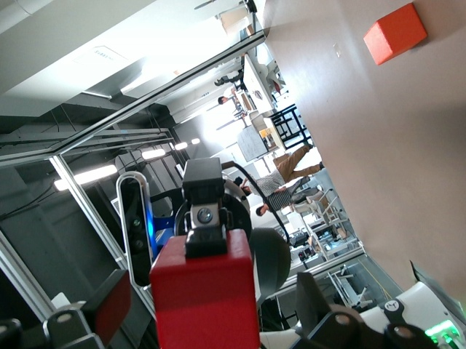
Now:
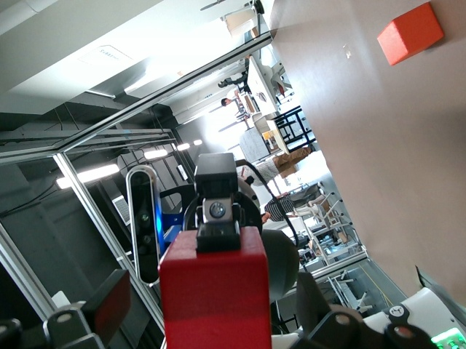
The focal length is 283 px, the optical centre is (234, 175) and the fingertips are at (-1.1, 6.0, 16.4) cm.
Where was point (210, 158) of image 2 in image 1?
[197, 163]
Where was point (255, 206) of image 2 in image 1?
[243, 208]
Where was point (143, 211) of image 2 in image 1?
[135, 216]
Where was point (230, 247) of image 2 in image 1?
[217, 252]
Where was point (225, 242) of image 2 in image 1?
[212, 247]
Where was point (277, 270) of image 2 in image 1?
[270, 268]
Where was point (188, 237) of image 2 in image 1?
[177, 243]
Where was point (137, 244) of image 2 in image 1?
[130, 249]
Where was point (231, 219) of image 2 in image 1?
[218, 223]
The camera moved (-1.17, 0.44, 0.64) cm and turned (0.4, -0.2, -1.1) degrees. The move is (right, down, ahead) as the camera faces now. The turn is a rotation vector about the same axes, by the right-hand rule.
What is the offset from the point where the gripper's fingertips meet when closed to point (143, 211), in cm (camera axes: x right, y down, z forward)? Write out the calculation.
Same point in image 1: (135, 216)
Lens distortion: small
Without the rotation = (135, 216) rotated by (-0.4, 0.2, 1.1) degrees = (135, 216)
Parallax in x = 135 - 143 = -8 px, too small to triangulate
Depth by eye ≈ 27.0 cm
Right of the camera = (x - centre x) · depth / focal length = (143 - 234) · 27.0 / 283 = -8.7 cm
Down from the camera = (y - centre y) · depth / focal length = (211 - 175) · 27.0 / 283 = 3.4 cm
From the fingertips = (right, down, depth) - fingertips = (-8.7, 3.4, 27.0) - (-1.1, 6.0, 16.4) = (-7.6, -2.6, 10.6) cm
Between the fingers? no
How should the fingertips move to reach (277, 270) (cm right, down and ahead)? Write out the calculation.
Same point in image 1: (270, 268)
Lens distortion: small
Without the rotation = (270, 268) rotated by (-0.4, 0.2, 1.1) degrees = (269, 271)
Parallax in x = 269 - 277 = -8 px, too small to triangulate
Depth by eye ≈ 29.9 cm
Right of the camera = (x - centre x) · depth / focal length = (277 - 234) · 29.9 / 283 = 4.5 cm
Down from the camera = (y - centre y) · depth / focal length = (270 - 175) · 29.9 / 283 = 10.0 cm
From the fingertips = (right, down, depth) - fingertips = (4.5, 10.0, 29.9) - (-1.1, 6.0, 16.4) = (5.6, 4.0, 13.5) cm
Between the fingers? no
